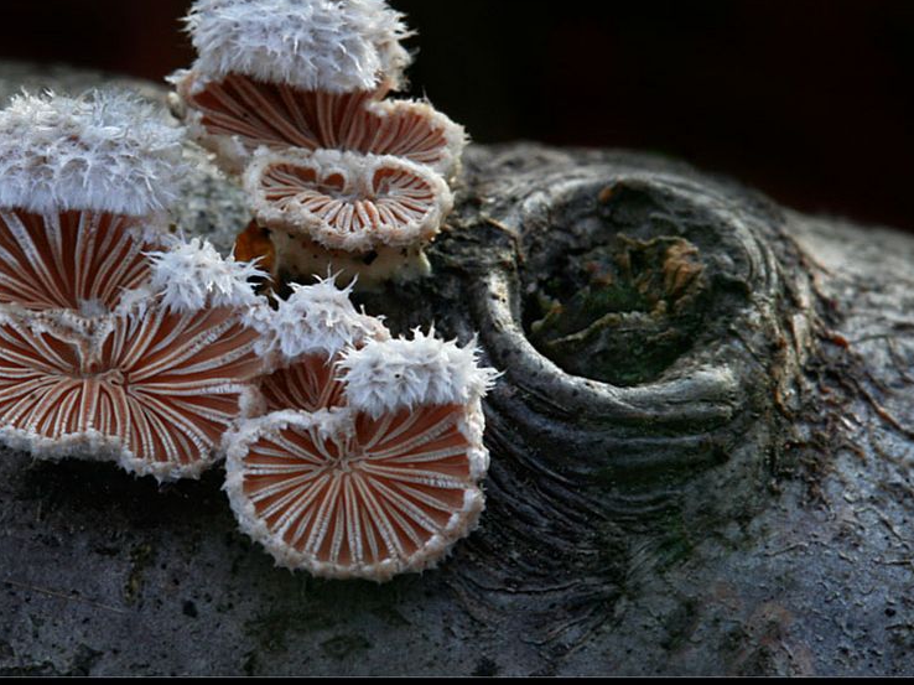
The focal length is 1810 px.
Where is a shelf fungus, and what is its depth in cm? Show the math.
Pixel: (91, 291)
Endpoints: (9, 105), (176, 477)
Size in pixels = √((176 − 9)² + (477 − 105)²) = 408 px
True size ≈ 2.6 cm
Depth = focal length × true size ÷ size in pixels = 1810 × 2.6 ÷ 408 = 11.5 cm
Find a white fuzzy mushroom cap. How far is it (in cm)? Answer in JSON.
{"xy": [65, 156], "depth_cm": 11.7}
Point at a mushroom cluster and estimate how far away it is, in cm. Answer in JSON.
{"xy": [201, 312], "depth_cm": 11.8}
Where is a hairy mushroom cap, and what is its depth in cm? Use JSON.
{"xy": [113, 385], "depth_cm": 11.7}
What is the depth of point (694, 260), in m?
0.130
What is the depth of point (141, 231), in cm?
12.1
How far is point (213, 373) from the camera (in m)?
0.117
